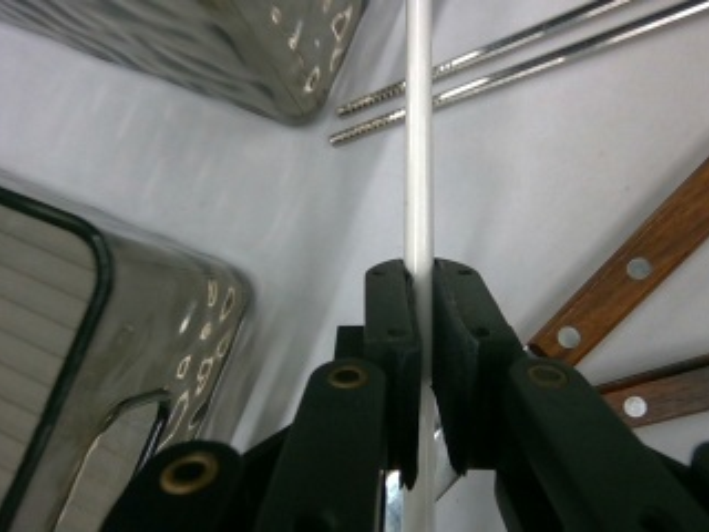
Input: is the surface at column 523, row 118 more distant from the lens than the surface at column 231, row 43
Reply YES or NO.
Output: YES
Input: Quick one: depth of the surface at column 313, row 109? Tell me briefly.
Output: That's 6.1 in.
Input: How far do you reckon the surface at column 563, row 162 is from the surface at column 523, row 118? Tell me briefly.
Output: About 0.7 in, straight-line.
